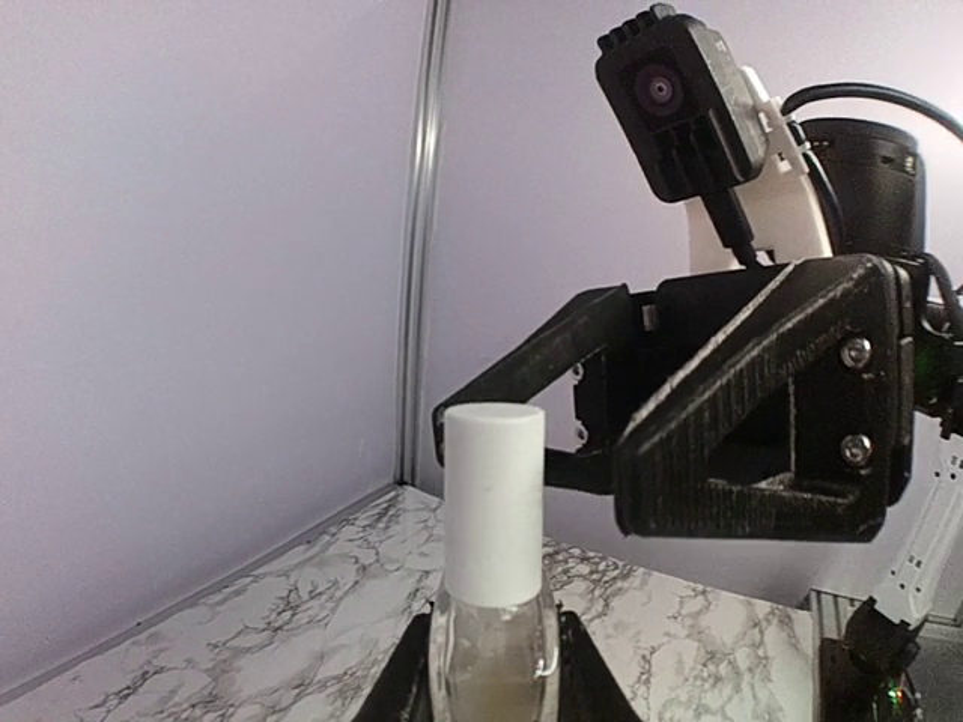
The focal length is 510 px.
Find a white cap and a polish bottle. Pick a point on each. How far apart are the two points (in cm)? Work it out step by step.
White cap: at (492, 439), depth ≈ 7.0 cm
Polish bottle: at (492, 646), depth ≈ 6.8 cm
Gap in the image plane ≈ 3.1 cm
Depth gap = 7.0 - 6.8 = 0.2 cm
Total distance = √(gap in the image plane² + depth gap²) = √(3.1² + 0.2²) = 3.1 cm
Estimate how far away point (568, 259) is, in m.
0.710
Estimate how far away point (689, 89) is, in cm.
11.7
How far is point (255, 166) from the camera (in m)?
0.533
